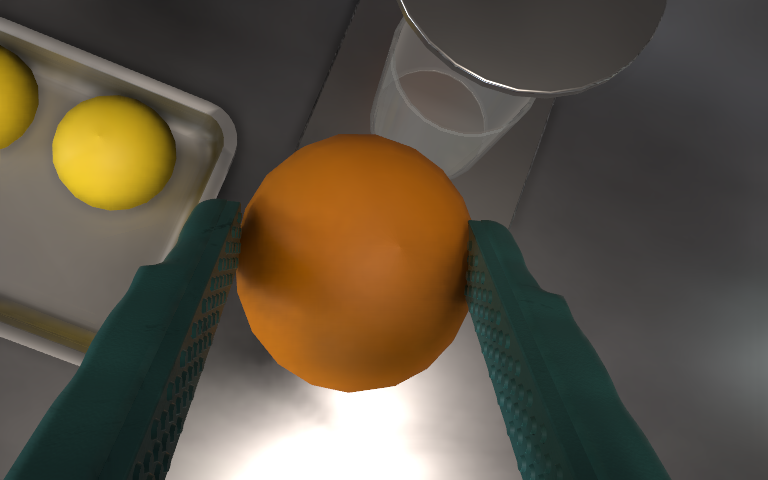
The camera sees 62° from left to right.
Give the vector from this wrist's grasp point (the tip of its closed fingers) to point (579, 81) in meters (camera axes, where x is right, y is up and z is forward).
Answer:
(0.078, 0.056, 0.059)

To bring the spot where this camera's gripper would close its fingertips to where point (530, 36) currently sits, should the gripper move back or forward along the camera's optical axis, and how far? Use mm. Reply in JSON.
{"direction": "forward", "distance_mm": 60}

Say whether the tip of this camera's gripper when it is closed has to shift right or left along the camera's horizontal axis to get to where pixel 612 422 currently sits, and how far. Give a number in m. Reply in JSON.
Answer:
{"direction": "right", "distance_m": 0.043}

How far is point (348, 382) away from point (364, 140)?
0.06 meters

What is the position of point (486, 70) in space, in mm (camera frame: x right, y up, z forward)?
(36, 59, 223)

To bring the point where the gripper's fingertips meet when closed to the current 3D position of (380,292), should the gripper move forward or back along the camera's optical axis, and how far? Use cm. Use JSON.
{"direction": "back", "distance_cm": 2.3}

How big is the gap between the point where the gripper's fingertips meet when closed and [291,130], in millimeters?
264

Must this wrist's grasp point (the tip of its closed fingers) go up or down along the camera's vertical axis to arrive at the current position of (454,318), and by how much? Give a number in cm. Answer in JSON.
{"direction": "down", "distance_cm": 2.0}

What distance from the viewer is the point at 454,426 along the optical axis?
40.2cm

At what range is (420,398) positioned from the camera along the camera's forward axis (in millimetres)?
402

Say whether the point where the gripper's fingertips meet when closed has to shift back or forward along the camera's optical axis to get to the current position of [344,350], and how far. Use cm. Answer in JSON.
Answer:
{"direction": "back", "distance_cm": 1.8}

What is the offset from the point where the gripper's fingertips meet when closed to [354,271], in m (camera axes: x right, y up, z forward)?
(0.001, -0.007, -0.024)

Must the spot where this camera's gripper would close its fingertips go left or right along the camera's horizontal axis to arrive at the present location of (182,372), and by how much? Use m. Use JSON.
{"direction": "left", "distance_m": 0.026}

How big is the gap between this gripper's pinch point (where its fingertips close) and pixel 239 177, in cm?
25.7

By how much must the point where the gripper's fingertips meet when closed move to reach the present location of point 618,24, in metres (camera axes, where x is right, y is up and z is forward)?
(0.094, 0.078, 0.065)

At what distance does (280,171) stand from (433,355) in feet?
0.20

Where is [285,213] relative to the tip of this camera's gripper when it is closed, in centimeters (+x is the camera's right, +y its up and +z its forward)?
(-1.5, 0.6, -1.7)

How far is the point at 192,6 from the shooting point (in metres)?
0.42

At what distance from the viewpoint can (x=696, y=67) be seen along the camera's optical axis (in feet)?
1.51

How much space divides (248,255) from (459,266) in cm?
5.2
